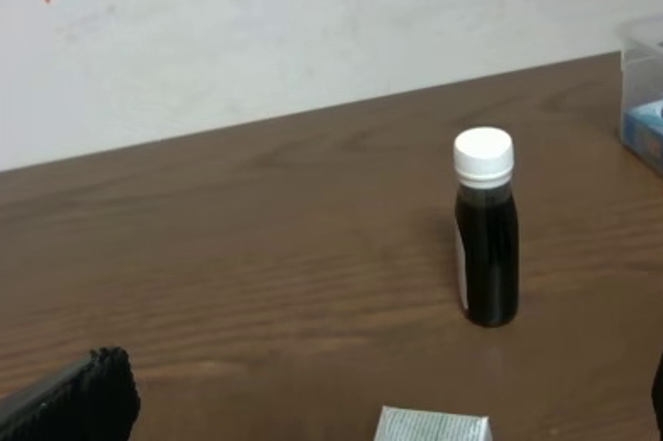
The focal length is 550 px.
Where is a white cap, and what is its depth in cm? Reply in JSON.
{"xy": [484, 144], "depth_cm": 27.6}
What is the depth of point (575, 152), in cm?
47.0
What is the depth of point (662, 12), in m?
0.637
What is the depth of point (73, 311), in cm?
38.2
